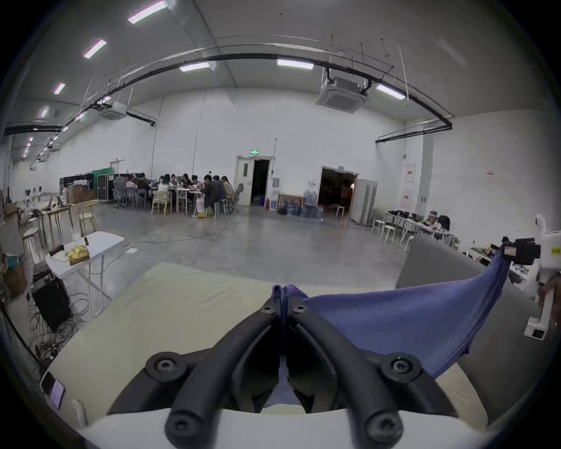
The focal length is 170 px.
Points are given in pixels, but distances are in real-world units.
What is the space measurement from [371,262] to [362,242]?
1303 millimetres

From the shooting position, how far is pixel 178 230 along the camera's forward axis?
3.227m

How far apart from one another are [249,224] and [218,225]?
0.862 m

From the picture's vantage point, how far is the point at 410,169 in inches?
233.86

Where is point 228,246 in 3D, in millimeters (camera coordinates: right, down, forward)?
(-938, 393, 2886)

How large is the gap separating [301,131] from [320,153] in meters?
1.225

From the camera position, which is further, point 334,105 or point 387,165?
point 387,165

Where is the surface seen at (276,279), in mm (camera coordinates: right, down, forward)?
(-58, 709, 2086)

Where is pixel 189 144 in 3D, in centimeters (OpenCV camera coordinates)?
(-397.5, -350.7, 603.7)

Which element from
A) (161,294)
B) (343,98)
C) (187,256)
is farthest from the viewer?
(343,98)

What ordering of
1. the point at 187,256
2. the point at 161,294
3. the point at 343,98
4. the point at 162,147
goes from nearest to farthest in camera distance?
the point at 161,294, the point at 187,256, the point at 343,98, the point at 162,147

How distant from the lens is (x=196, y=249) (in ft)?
8.344

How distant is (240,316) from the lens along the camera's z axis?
784 mm

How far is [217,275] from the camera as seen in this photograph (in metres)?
1.126

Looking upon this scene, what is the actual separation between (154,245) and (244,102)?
21.283 feet

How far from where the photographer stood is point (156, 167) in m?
6.163

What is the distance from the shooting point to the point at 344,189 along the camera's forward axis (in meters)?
7.218

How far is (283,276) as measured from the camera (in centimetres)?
219.4

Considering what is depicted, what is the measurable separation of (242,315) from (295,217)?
210.69 inches

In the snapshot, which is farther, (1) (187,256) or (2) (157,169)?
(2) (157,169)

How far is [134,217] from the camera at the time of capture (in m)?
3.590

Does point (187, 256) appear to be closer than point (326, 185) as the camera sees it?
Yes

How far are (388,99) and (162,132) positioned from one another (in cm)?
996.9
